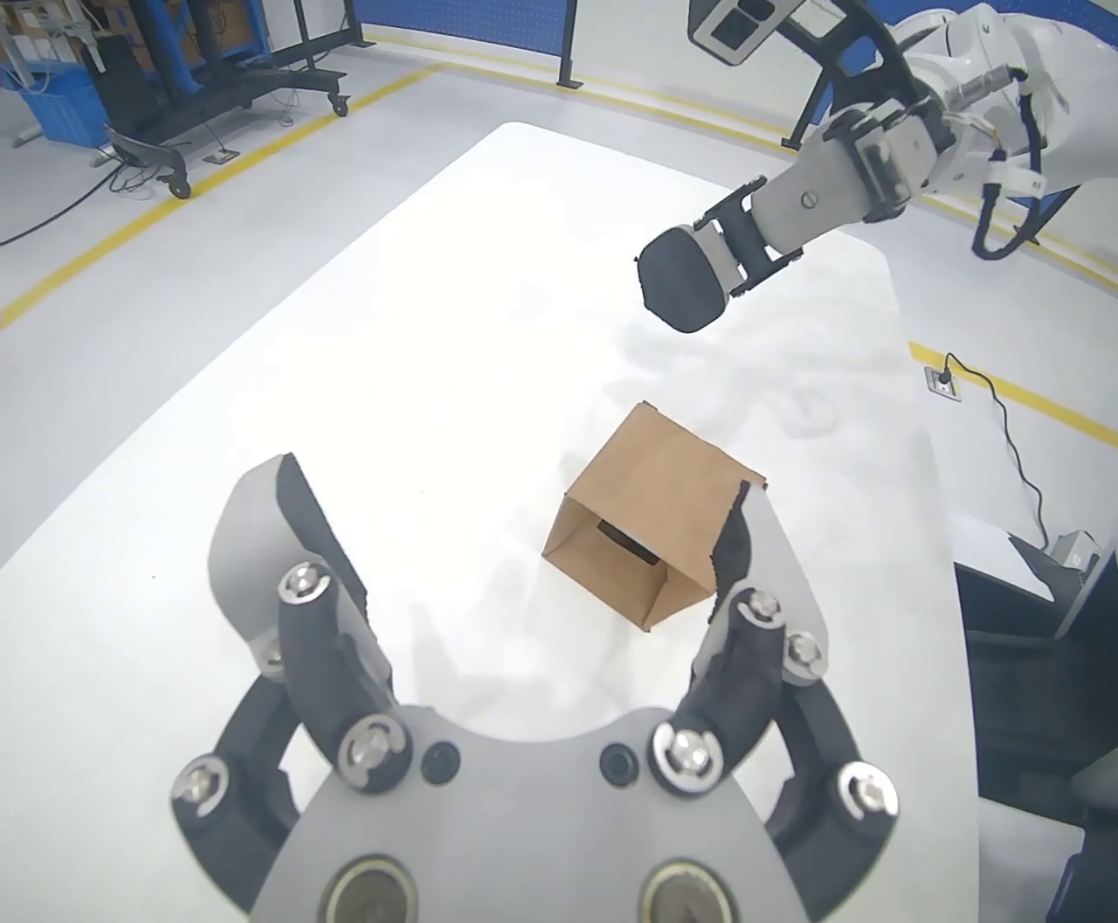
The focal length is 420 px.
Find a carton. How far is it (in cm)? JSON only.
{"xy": [656, 523], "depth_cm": 19.4}
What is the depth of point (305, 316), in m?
0.35
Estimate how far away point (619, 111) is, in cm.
241.0
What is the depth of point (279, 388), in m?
0.31
